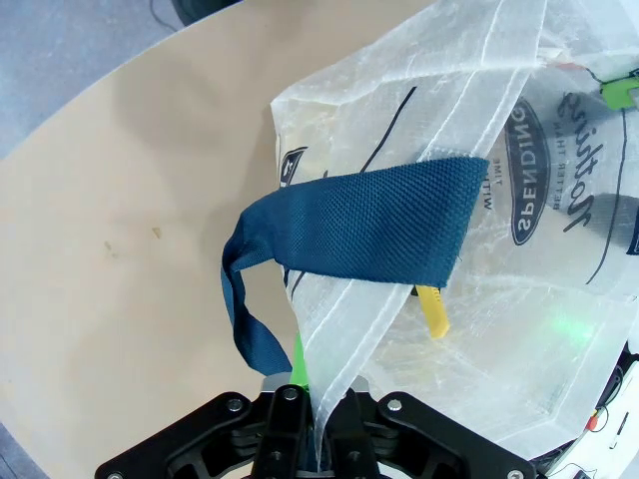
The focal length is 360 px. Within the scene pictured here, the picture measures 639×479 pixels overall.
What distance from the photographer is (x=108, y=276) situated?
0.35 meters

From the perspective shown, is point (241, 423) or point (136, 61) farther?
point (136, 61)

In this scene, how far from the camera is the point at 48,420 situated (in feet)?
1.07

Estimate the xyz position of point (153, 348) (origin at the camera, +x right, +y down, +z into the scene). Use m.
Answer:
(-0.195, 0.101, 0.365)

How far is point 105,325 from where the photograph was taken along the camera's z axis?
0.35m

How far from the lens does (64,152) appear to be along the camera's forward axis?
0.32 m

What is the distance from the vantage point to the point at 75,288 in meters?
0.34

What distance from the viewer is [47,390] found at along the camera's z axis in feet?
1.07

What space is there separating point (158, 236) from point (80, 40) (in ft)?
3.46

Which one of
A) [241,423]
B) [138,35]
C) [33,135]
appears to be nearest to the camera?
[241,423]

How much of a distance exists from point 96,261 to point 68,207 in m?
0.07

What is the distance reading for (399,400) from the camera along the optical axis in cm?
10.1

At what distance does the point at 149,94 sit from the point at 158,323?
257 mm

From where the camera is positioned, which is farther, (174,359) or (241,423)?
(174,359)

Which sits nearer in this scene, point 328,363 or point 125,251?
point 328,363

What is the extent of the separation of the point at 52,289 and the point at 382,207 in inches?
15.82

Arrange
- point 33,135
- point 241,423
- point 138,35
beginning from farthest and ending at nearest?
point 138,35
point 33,135
point 241,423

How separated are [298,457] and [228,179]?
342mm

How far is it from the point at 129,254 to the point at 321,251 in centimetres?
31.7

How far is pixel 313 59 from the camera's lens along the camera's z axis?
386mm

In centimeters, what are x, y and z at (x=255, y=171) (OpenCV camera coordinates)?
(-7.8, -9.6, 38.1)

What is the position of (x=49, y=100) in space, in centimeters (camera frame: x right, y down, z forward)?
(-88.8, -50.8, 83.0)

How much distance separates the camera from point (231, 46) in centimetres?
35.9
